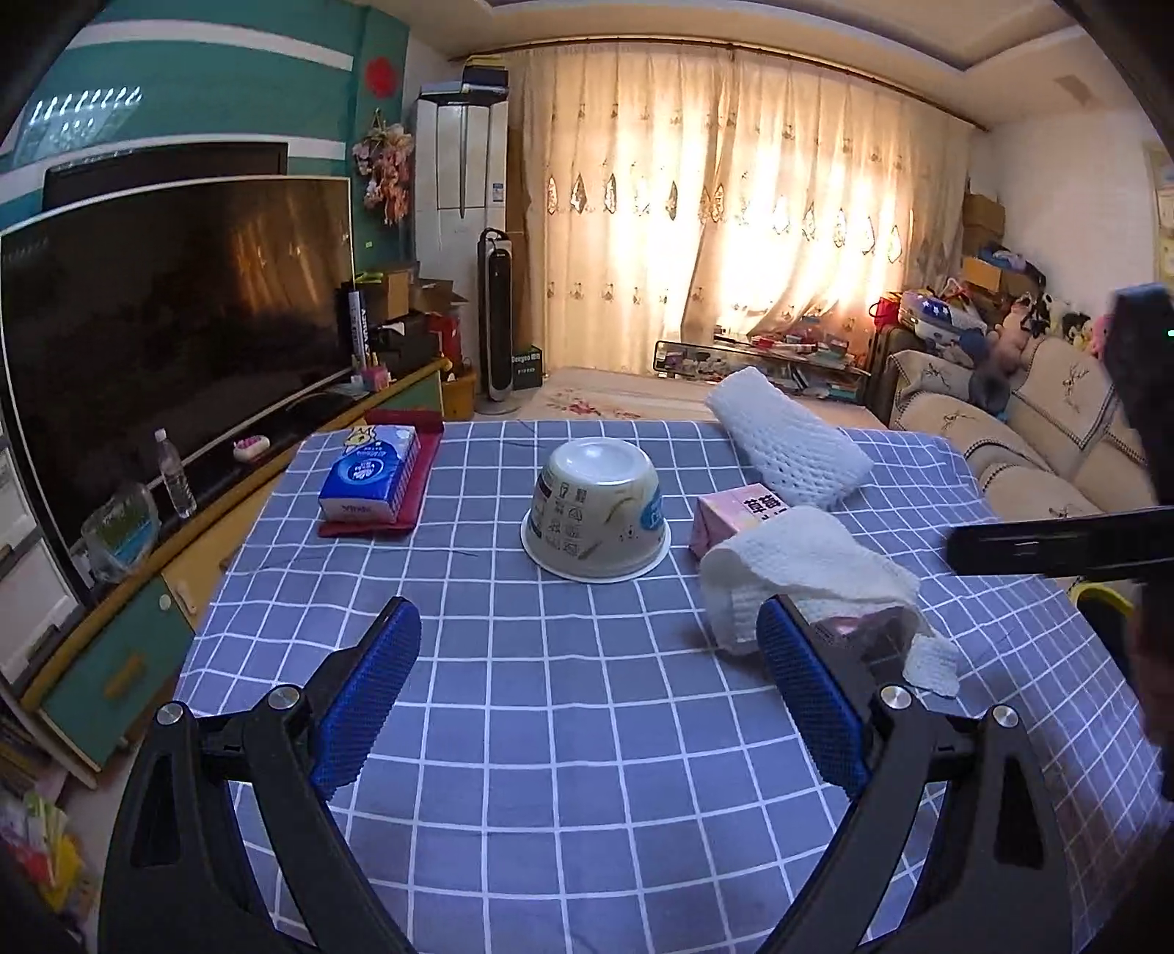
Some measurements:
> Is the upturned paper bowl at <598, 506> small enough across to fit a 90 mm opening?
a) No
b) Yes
b)
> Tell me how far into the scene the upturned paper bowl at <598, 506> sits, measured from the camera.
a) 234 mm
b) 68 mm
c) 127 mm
a)
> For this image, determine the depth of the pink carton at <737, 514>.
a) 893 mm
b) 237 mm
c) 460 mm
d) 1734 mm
b)
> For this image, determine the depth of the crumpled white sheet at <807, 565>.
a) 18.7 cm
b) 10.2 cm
a)
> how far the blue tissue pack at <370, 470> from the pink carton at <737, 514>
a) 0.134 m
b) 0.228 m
b)
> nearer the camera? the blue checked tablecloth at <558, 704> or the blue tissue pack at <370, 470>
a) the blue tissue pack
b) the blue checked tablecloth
b)
